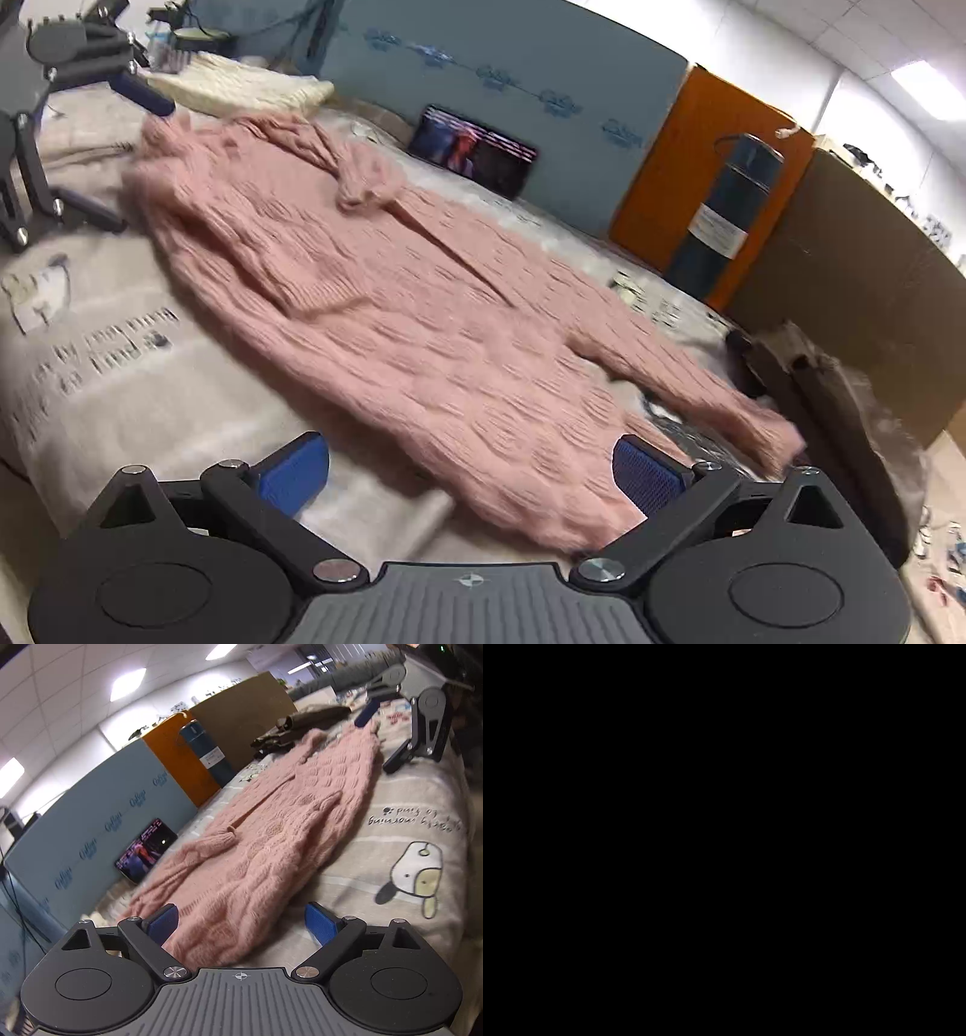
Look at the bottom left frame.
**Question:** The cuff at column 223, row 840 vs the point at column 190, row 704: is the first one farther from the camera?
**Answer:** no

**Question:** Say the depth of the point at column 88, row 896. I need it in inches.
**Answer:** It's about 15.0 in away.

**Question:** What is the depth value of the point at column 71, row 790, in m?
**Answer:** I'd estimate 0.366 m.

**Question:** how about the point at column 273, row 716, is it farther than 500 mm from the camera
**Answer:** yes

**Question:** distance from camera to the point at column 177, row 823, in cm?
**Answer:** It's about 54.5 cm away.

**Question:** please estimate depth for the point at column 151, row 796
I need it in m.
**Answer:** Approximately 0.502 m.

